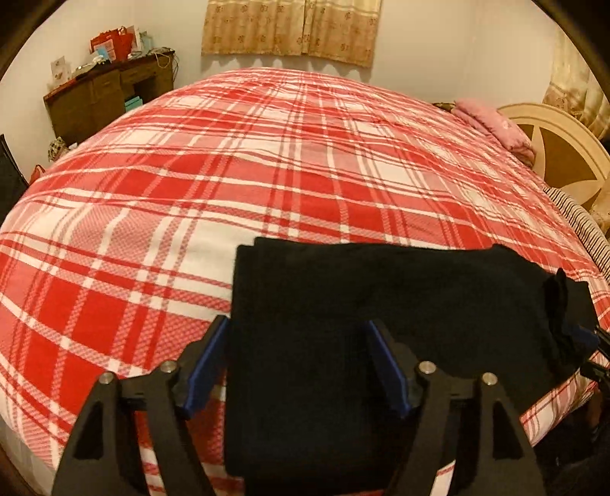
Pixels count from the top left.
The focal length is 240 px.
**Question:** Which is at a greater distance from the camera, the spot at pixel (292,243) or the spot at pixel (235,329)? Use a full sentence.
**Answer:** Of the spot at pixel (292,243) and the spot at pixel (235,329), the one farther from the camera is the spot at pixel (292,243).

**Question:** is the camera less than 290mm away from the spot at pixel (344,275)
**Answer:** Yes.

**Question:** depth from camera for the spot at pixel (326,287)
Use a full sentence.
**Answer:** The distance between the lens and the spot at pixel (326,287) is 113mm.

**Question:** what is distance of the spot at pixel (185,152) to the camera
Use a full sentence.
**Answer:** In camera coordinates, the spot at pixel (185,152) has a depth of 200mm.

